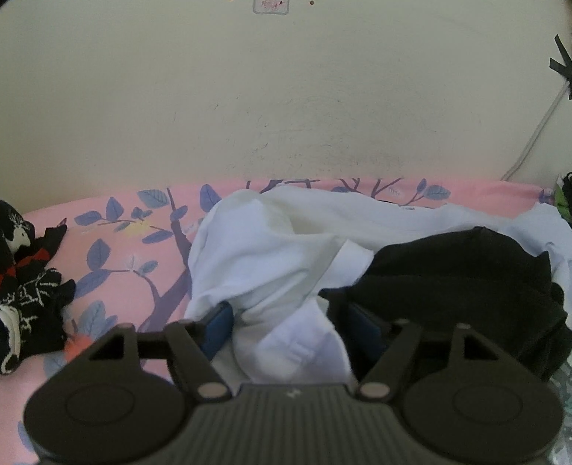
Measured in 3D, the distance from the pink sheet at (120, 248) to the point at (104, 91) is 7.0 inches.
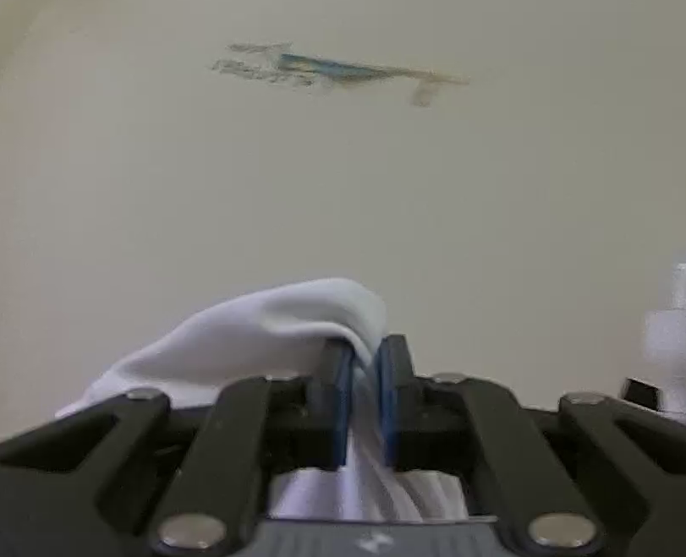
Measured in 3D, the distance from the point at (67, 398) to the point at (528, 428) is 23.8 inches.
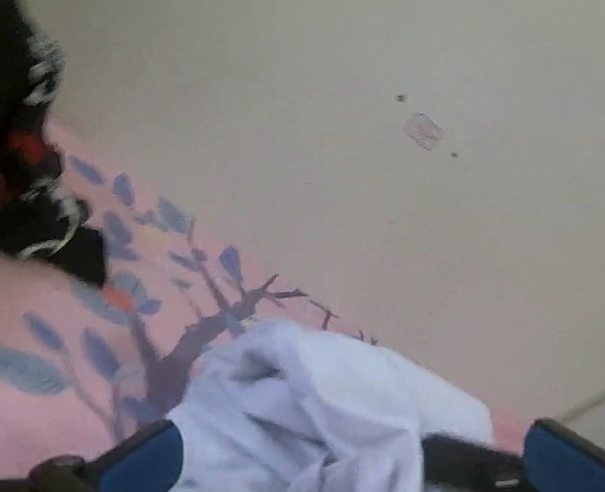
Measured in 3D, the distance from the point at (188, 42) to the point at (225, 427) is 14.9 inches.
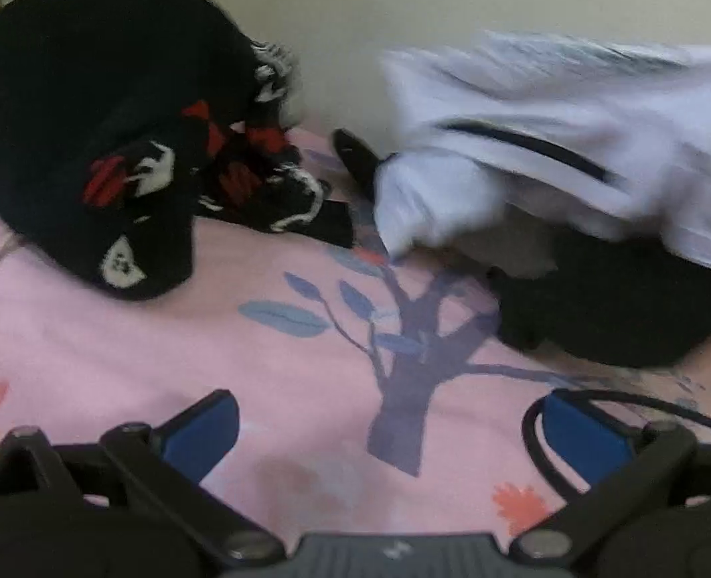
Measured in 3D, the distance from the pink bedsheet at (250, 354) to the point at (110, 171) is 3.8 inches.
